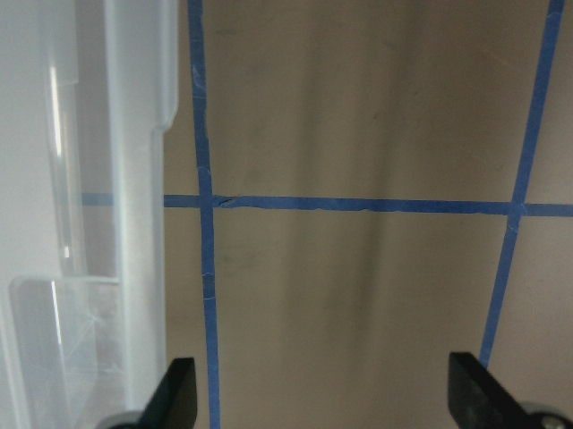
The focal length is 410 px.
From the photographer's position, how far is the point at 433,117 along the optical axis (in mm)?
295

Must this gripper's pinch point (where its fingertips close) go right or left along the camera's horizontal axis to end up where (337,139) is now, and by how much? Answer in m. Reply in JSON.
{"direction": "right", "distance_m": 0.022}

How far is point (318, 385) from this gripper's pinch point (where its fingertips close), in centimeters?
23.4

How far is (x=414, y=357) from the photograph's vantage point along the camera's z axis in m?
0.362

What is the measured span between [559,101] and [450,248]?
0.130 meters

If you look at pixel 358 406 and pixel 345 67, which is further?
pixel 358 406

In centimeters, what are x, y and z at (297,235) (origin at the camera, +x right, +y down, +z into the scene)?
(0.5, 1.9, 32.5)

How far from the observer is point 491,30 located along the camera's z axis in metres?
0.276

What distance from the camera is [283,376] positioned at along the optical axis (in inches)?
14.52

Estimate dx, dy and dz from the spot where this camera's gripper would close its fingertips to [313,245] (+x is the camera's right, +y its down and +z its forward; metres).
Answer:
(0.006, -0.033, 0.168)

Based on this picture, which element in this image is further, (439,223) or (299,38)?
(439,223)

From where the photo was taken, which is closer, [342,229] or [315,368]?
[342,229]

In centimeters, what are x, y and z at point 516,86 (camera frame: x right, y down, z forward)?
(15.6, -8.8, 28.8)

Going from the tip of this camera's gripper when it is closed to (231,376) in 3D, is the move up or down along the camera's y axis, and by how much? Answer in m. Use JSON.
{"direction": "down", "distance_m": 0.087}

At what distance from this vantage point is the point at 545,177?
1.014 feet

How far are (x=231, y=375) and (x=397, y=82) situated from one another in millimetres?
281

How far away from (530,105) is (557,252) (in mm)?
122

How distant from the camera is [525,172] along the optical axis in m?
0.308

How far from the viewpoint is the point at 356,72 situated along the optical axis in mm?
285

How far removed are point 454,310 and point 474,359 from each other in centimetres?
22.5

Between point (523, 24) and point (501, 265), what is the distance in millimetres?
179

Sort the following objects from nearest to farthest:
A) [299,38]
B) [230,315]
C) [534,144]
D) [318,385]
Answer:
[299,38] → [534,144] → [230,315] → [318,385]

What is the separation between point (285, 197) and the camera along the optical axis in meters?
0.314

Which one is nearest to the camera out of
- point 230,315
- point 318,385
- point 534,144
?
point 534,144

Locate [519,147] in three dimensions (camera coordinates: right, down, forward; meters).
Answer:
(0.166, -0.047, 0.302)

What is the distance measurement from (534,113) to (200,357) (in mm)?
328

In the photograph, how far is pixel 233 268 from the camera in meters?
0.334
